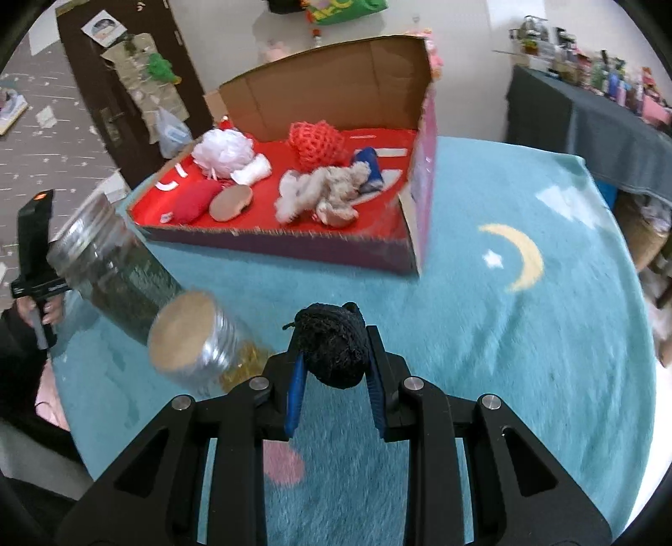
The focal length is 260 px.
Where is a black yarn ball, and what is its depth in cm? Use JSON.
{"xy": [332, 338], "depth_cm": 9.2}
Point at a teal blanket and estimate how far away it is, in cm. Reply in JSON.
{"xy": [526, 304], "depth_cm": 13.1}
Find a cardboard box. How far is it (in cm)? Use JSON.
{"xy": [372, 87], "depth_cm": 28.6}
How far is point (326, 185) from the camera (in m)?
0.206
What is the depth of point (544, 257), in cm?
14.7
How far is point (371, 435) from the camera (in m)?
0.110
